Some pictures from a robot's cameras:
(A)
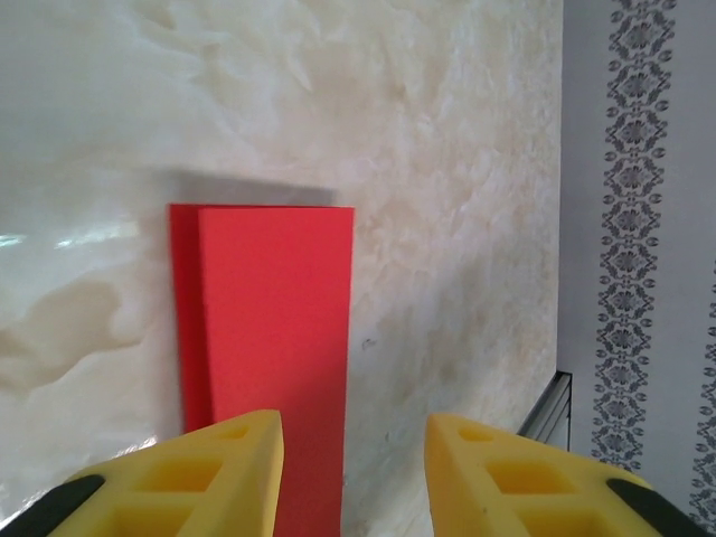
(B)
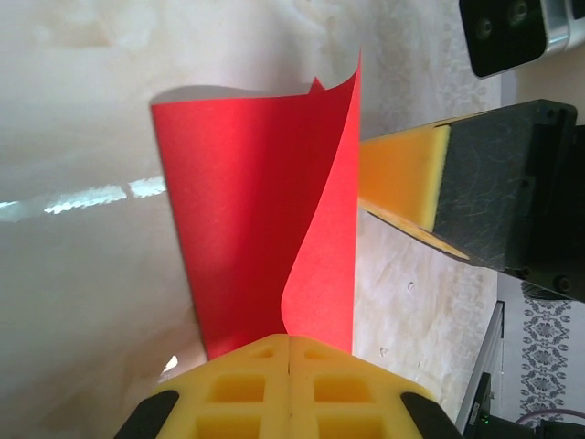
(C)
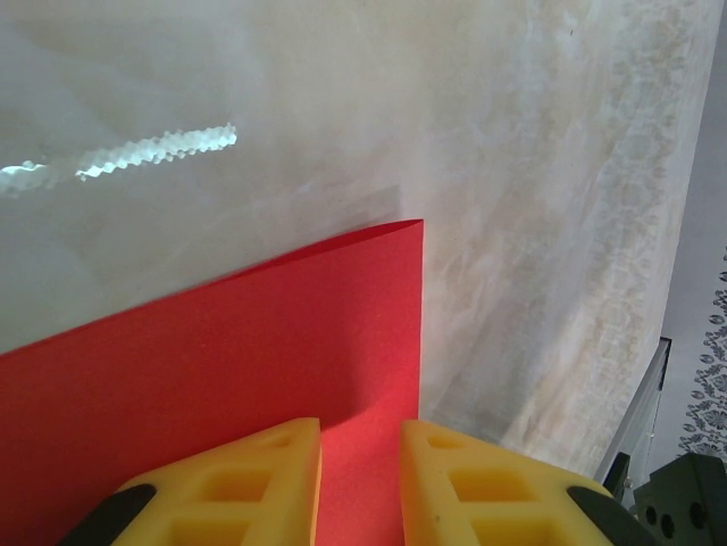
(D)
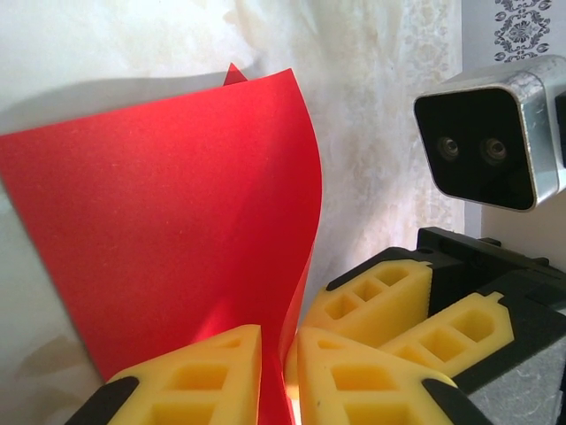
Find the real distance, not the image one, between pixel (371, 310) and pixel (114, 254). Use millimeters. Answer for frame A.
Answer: My estimate is 152 mm.
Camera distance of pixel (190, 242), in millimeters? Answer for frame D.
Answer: Roughly 103 mm.
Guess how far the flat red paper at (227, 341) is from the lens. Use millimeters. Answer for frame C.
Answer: I'd estimate 74 mm.
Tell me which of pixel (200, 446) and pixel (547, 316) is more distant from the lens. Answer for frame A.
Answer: The farther one is pixel (547, 316).
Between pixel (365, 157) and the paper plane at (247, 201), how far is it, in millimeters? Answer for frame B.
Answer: ~41 mm
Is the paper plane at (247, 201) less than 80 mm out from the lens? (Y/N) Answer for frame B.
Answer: N
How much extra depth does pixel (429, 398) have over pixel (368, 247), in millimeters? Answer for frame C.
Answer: I'd say 41 mm.
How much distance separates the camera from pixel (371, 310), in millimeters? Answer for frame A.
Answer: Maybe 262 mm.
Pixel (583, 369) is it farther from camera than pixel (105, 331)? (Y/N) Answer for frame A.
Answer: Y
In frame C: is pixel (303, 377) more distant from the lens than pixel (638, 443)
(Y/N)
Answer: N
